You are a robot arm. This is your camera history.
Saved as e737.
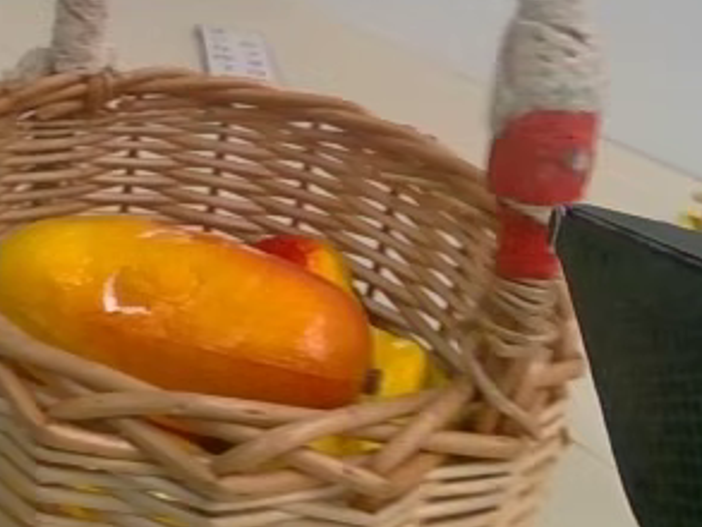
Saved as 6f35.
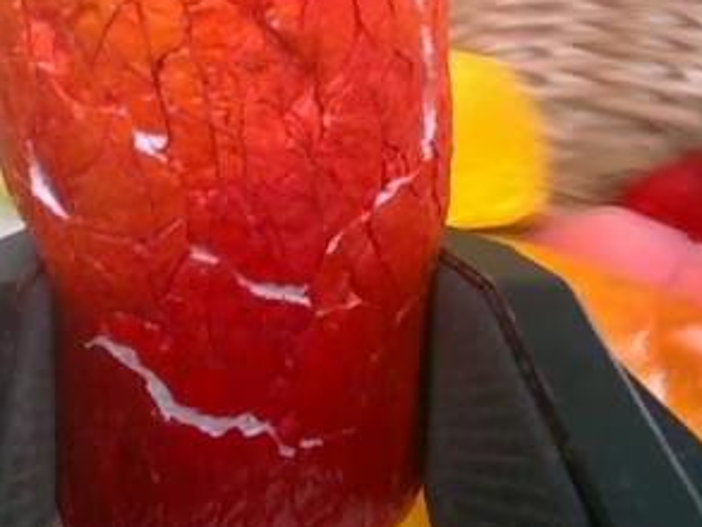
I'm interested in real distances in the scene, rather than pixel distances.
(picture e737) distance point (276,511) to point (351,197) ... 192 mm
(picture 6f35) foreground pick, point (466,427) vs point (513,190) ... point (466,427)
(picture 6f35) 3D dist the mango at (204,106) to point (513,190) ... 123 mm
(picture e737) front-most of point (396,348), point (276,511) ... point (276,511)
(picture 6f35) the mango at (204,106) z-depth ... 70 mm
